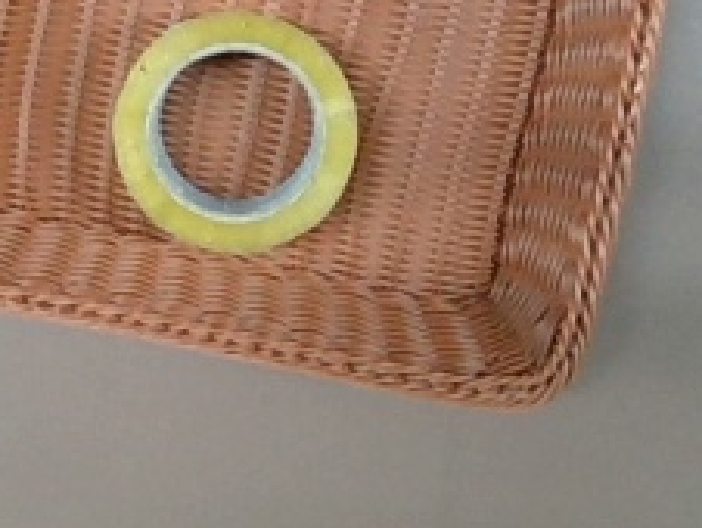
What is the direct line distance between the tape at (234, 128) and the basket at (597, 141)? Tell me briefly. It comes to 176 mm.
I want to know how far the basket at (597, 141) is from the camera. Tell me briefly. Looks like 555 mm.
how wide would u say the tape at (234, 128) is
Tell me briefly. It measures about 115 mm.
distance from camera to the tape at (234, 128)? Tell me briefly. About 610 mm.
